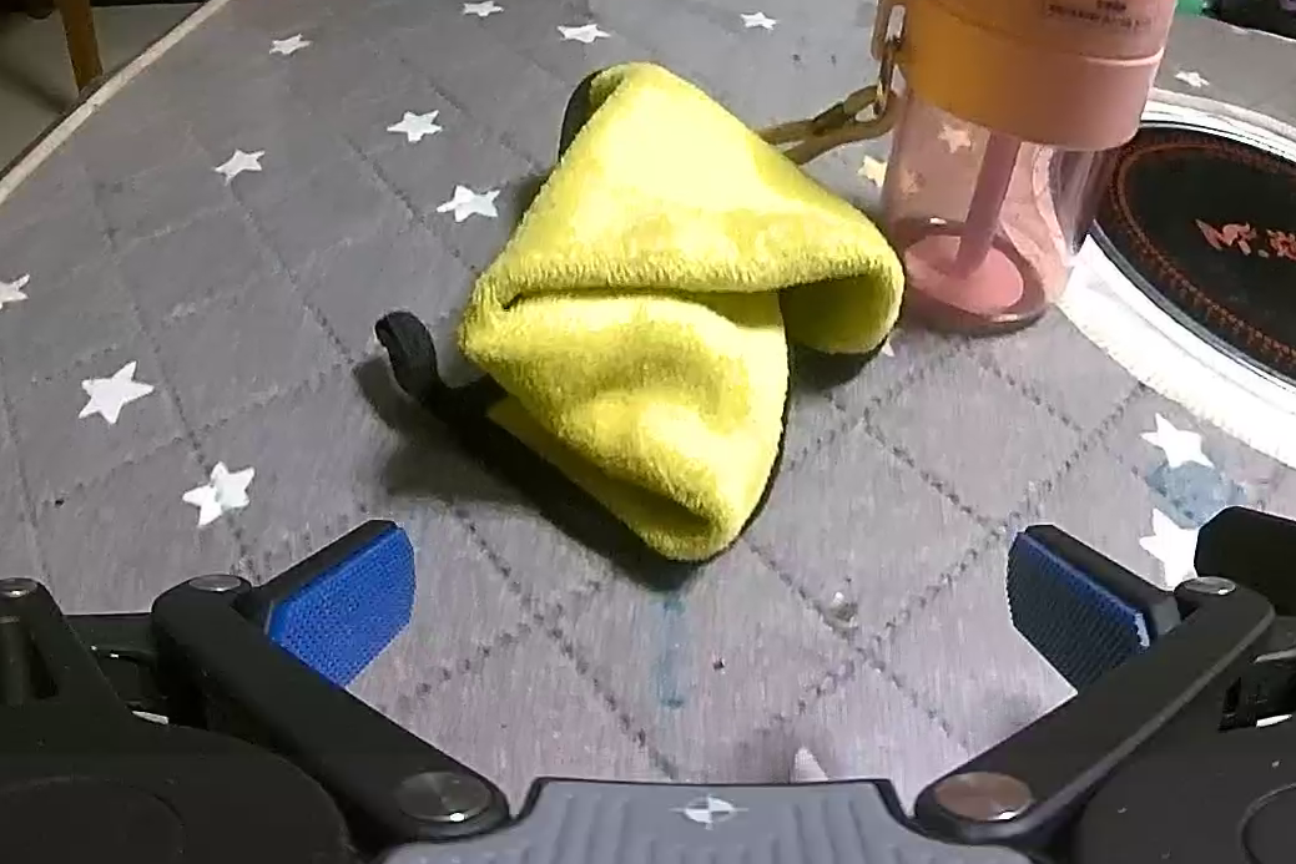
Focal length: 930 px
[INFO] the straw at column 992, row 201-the folded yellow microfibre cloth at column 671, row 288 closer to camera: The folded yellow microfibre cloth.
[INFO] the folded yellow microfibre cloth at column 671, row 288 aperture needed: 7.9 centimeters.
[INFO] the grey star-patterned worktop at column 208, row 249 camera distance: 30.1 centimeters.
